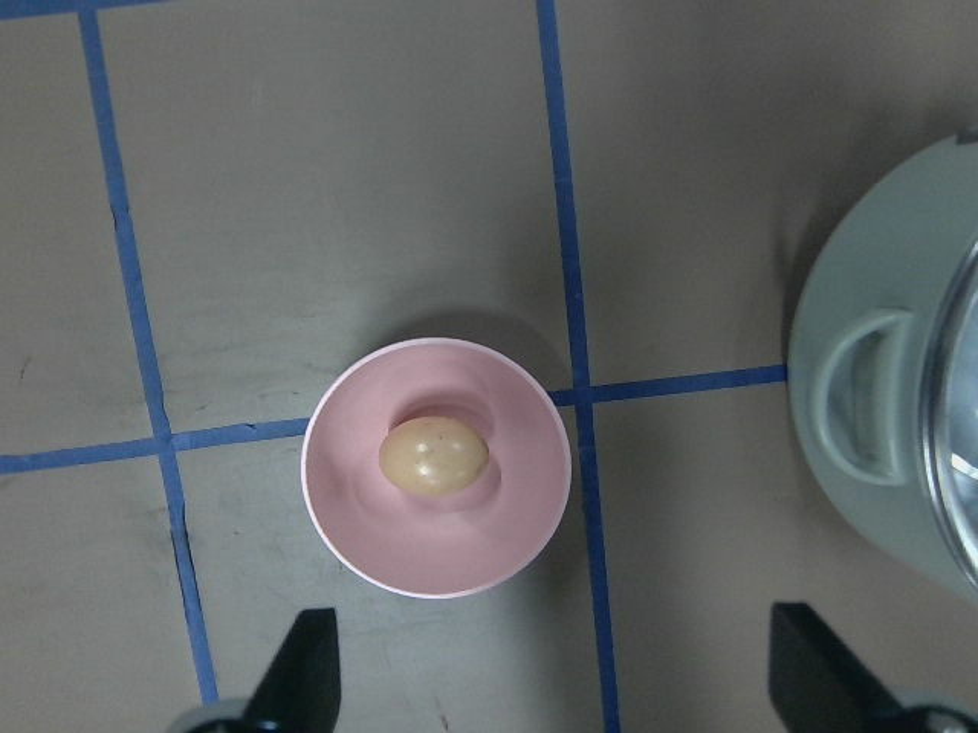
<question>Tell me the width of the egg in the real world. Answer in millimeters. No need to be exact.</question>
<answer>Just about 56 mm.</answer>
